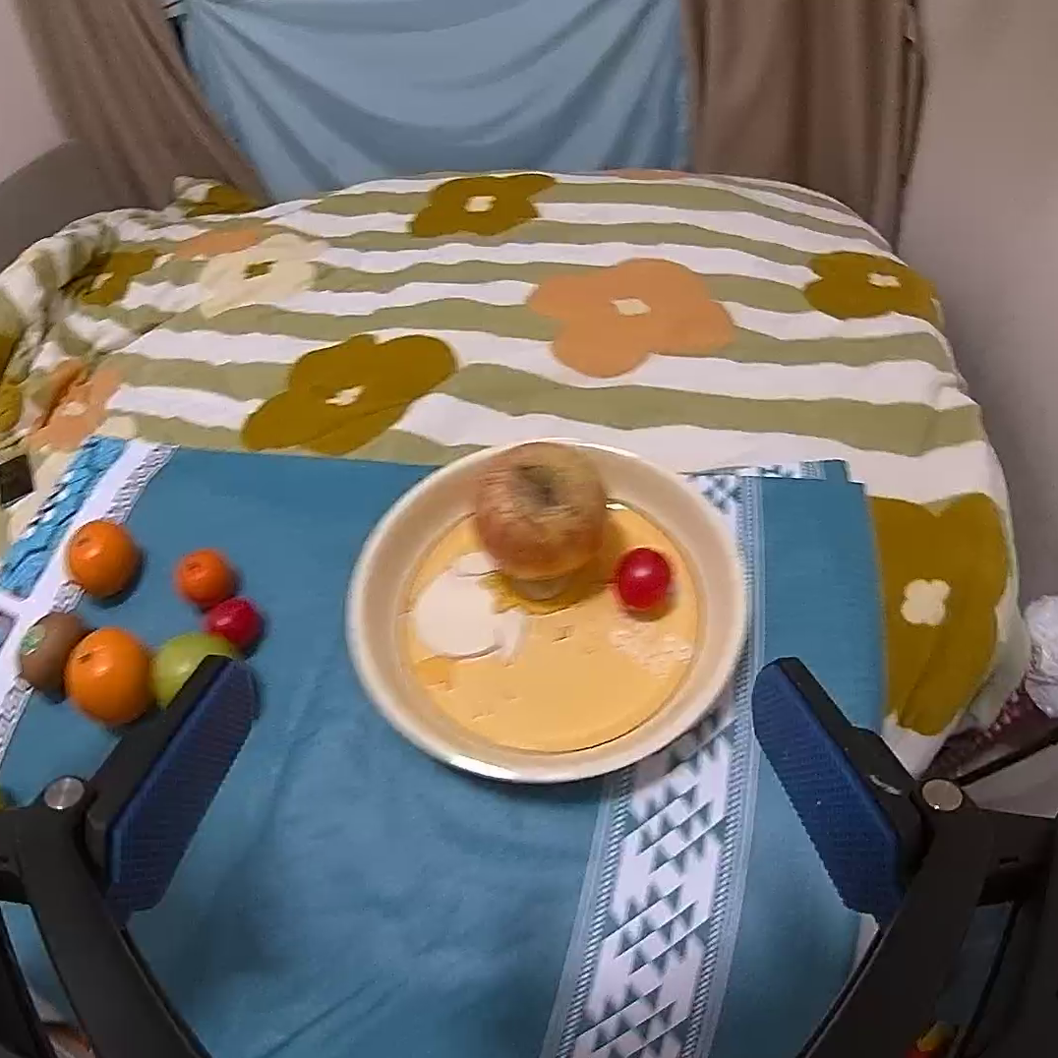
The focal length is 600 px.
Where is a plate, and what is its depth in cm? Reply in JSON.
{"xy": [417, 521], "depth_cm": 34.6}
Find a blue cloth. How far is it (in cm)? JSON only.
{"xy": [537, 51], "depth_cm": 116.8}
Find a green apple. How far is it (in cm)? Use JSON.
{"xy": [177, 659], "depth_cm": 27.6}
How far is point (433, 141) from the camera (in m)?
1.387
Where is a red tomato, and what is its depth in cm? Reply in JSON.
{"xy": [641, 579], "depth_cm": 29.5}
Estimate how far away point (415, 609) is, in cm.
32.9
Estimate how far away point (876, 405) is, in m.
0.605
